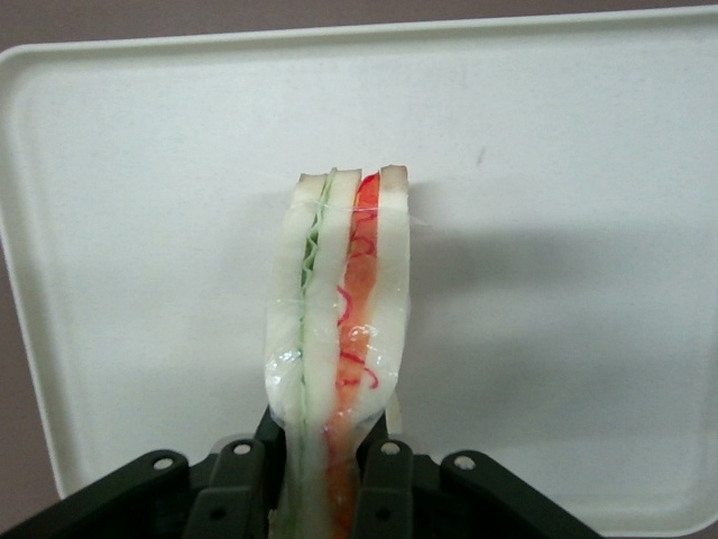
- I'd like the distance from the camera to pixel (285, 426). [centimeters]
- 12.8 centimeters
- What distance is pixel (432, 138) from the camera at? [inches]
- 8.1 inches
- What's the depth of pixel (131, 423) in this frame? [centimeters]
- 24.7 centimeters
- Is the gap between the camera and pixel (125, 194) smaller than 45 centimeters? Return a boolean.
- true
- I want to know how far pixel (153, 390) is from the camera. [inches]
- 9.5 inches
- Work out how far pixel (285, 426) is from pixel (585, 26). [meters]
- 0.208 meters
